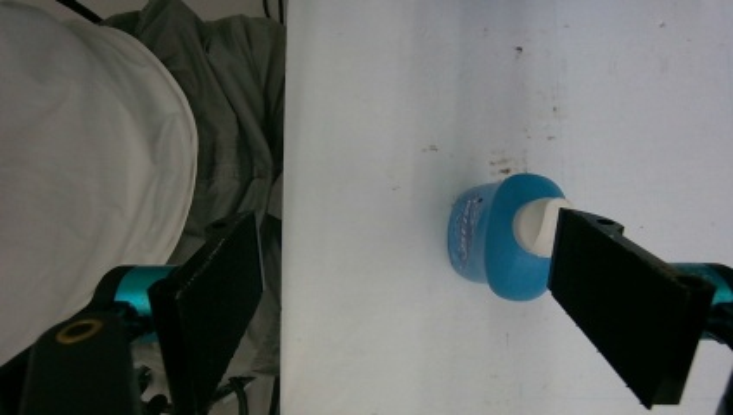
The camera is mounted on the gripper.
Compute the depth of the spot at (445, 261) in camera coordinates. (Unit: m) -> 0.395
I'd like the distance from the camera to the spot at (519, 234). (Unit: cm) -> 21.6
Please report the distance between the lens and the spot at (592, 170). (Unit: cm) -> 39.4
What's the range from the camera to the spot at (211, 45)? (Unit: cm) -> 43.6
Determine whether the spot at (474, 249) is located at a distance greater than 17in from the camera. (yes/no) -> No
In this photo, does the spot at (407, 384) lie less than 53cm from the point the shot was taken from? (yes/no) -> Yes
